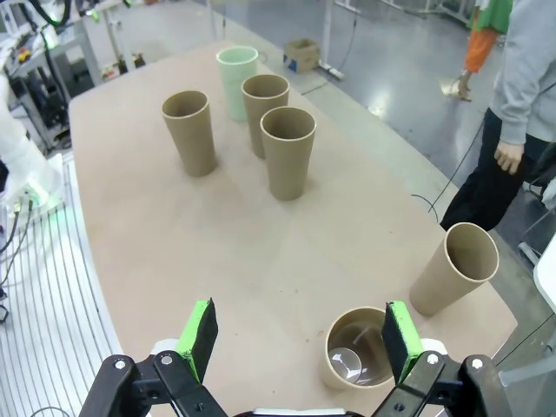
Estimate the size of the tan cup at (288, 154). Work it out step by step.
Actual size ≈ 17.0 cm
Edges: (288, 107), (288, 200)
Apparent size = 200 - 107 = 93 px
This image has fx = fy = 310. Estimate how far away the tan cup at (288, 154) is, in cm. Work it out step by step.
Distance from the camera = focal length × actual size / apparent size = 310 × 17.0 / 93 = 56.7 cm
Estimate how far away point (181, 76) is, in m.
0.860
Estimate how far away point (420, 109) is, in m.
2.250
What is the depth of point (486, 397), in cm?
6.3
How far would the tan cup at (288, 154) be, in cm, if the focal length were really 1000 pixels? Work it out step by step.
Distance from the camera = focal length × actual size / apparent size = 1000 × 17.0 / 93 = 182.8 cm
